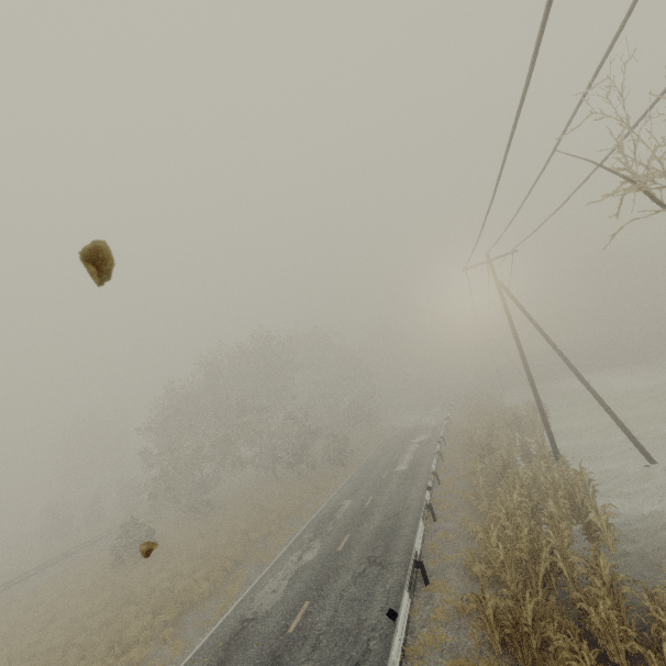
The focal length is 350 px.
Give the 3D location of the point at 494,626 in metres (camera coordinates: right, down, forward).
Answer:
(3.90, 7.15, 8.42)

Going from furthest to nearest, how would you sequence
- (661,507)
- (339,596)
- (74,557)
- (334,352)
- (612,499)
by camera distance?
(334,352) → (74,557) → (612,499) → (661,507) → (339,596)

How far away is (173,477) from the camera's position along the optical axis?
93.3 feet

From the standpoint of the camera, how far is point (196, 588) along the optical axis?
54.6ft

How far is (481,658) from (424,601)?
3022 mm

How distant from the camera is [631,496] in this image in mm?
14723

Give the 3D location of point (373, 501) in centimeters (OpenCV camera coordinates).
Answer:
(242, 1031, 2117)

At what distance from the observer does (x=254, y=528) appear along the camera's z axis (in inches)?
893

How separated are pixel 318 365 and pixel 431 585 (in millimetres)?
34173

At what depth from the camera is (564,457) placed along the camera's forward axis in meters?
18.4

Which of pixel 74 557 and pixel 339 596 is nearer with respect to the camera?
pixel 339 596

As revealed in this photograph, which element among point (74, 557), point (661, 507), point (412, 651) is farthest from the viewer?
point (74, 557)

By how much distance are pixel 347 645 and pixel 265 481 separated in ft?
92.9

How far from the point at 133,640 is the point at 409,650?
11528 mm

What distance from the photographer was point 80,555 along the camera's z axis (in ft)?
91.6

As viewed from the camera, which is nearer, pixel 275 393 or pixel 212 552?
pixel 212 552

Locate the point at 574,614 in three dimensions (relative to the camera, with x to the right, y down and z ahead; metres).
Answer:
(6.54, 7.69, 9.45)

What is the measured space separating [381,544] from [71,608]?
1670 centimetres

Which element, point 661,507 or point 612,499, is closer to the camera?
point 661,507

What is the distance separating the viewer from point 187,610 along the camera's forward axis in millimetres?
15139
